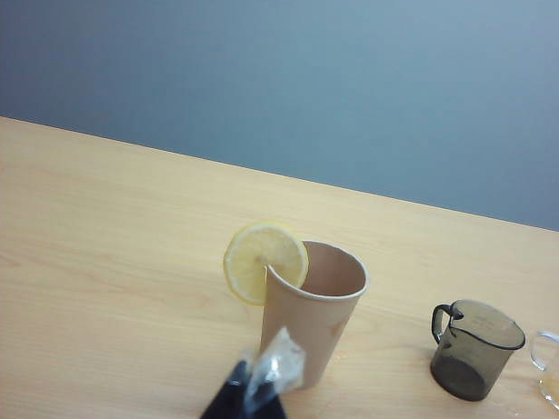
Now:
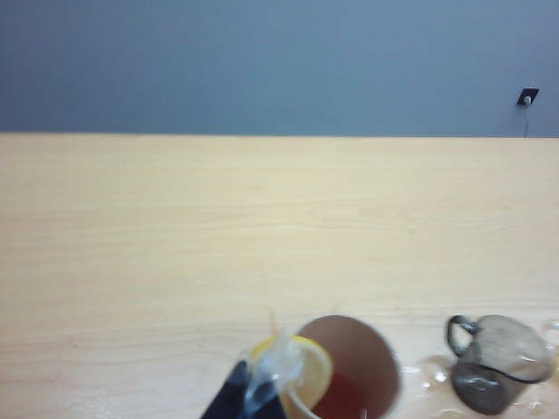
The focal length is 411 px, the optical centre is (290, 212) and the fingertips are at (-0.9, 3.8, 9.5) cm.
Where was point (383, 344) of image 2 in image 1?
[356, 261]
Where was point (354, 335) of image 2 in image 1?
[337, 261]
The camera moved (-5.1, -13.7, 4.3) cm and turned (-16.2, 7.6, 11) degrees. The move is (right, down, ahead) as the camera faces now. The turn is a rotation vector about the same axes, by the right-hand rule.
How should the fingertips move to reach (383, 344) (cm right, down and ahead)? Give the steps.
In image 1: (356, 261)
Lens distortion: small
Without the rotation = (356, 261) rotated by (16.2, -7.6, -11) degrees = (298, 136)
Parallax in y = 136 - 344 = -208 px
Pixels from centre = 136 - 212 = -76 px
Depth = (focal length * move down - pixels from centre * move ahead) / parallax = (411 * (-13.7) - (-76) * 4.3) / (-208) = (-5630.7 - (-326.8)) / (-208) = -5303.9 / (-208) = 25.5 cm
Right of the camera = (x - centre x) * depth / focal length = (383 - 290) * 25.5 / 411 = 5.8 cm
Down from the camera = (y - centre y) * depth / focal length = (344 - 212) * 25.5 / 411 = 8.2 cm
Offset = (right, down, depth) - fingertips = (5.8, 8.2, 25.5) - (-0.9, 3.8, 9.5) = (6.7, 4.4, 16.0) cm
Between the fingers? no
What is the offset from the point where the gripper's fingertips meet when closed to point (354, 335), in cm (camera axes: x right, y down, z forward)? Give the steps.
In image 1: (337, 261)
Lens distortion: small
Without the rotation = (337, 261) rotated by (16.2, -7.6, -11) degrees = (280, 140)
Parallax in y = 140 - 335 = -195 px
Pixels from centre = 140 - 212 = -72 px
Depth = (focal length * move down - pixels from centre * move ahead) / parallax = (411 * (-13.7) - (-72) * 4.3) / (-195) = (-5630.7 - (-309.6)) / (-195) = -5321.1 / (-195) = 27.3 cm
Right of the camera = (x - centre x) * depth / focal length = (354 - 290) * 27.3 / 411 = 4.3 cm
Down from the camera = (y - centre y) * depth / focal length = (335 - 212) * 27.3 / 411 = 8.2 cm
Offset = (right, down, depth) - fingertips = (4.3, 8.2, 27.3) - (-0.9, 3.8, 9.5) = (5.2, 4.4, 17.8) cm
Between the fingers? no
